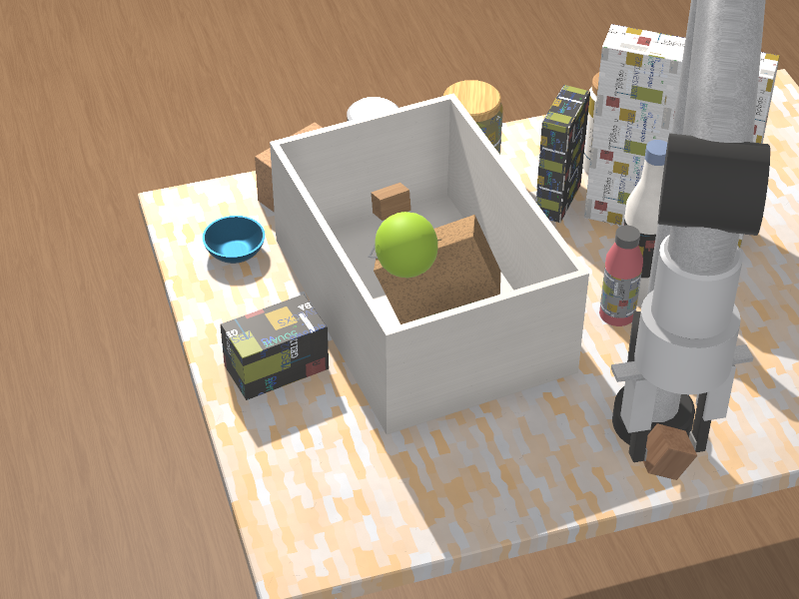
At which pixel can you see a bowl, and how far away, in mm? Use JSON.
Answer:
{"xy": [234, 239], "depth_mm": 2244}

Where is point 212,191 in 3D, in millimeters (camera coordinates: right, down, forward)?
(-262, -151, 2322)

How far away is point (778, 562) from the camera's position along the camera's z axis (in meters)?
2.65

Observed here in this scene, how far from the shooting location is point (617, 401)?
1992 mm

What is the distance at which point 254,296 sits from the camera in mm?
2171

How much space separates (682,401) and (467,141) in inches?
17.90

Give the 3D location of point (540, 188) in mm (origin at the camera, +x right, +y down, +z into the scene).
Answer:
(191, -151, 2248)

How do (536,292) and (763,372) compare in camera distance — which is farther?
(763,372)

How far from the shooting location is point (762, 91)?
205.4cm

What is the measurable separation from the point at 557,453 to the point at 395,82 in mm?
1725

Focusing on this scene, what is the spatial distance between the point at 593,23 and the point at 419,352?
196.7 cm

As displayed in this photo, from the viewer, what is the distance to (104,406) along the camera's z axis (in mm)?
2889

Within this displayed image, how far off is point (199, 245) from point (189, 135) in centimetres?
123.0

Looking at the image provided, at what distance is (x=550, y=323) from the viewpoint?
78.29 inches

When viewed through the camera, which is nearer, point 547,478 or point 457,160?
point 547,478

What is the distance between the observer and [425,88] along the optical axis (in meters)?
3.55

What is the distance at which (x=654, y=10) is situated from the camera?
3761mm

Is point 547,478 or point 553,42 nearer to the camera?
point 547,478
